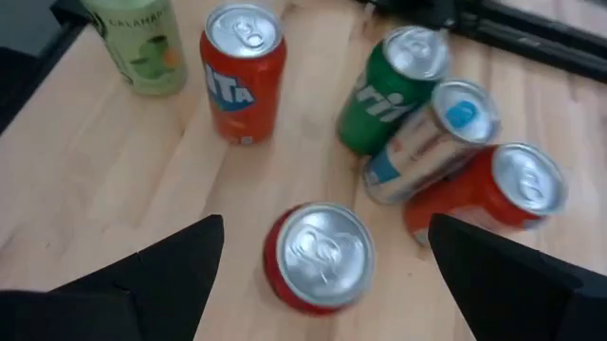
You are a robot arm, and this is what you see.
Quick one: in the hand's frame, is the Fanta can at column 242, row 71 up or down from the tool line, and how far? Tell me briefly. 4.7 cm up.
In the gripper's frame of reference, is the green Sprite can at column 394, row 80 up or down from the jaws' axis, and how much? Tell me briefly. Move 3.9 cm up.
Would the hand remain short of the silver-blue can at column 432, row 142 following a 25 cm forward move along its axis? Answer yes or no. no
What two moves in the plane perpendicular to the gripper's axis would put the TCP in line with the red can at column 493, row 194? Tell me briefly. You'd move 11.9 cm right and 3.0 cm down.
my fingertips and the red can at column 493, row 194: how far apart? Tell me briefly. approx 15.3 cm
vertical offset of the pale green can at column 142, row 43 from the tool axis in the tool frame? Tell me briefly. Around 6.8 cm up, I think.
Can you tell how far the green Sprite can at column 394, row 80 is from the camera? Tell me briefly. 23.2 cm from the camera.
